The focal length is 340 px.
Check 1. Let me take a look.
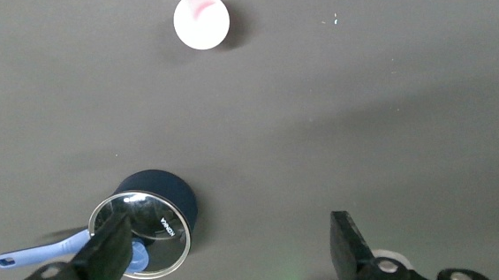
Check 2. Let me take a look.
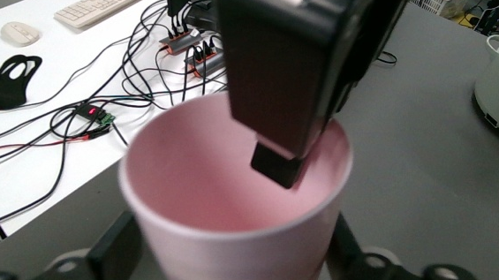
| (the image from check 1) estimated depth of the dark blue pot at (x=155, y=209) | 551 mm |
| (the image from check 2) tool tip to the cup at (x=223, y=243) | 77 mm |
